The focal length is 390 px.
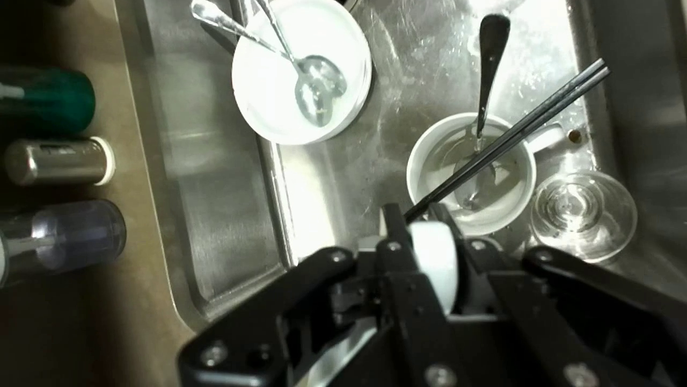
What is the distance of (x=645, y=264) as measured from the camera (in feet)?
1.004

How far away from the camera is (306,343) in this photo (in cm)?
10.9

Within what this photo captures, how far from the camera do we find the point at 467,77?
418 millimetres

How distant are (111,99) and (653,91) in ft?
1.499

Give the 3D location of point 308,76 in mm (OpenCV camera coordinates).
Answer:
(-42, -136, 451)

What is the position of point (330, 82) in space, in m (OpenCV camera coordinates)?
(-0.017, -0.127, 0.445)

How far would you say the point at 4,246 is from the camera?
11.87 inches

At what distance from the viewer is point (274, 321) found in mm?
95

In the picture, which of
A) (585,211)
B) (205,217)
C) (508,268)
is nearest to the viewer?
(508,268)

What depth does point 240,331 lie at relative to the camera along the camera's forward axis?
0.298 feet

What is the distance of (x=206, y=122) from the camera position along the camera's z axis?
17.43 inches

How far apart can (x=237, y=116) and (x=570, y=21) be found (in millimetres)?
373

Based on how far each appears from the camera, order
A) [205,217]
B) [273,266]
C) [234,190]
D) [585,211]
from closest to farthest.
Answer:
[585,211], [205,217], [234,190], [273,266]

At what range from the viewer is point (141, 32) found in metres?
0.380

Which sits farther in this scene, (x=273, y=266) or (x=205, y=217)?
(x=273, y=266)

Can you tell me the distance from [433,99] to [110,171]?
0.338 metres

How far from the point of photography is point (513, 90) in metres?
0.396

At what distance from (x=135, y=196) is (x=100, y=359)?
185mm

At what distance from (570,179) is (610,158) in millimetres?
37

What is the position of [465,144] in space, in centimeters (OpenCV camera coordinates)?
(11.4, -4.8, 37.6)

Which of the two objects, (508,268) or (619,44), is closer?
(508,268)

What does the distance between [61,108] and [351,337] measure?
14.64 inches
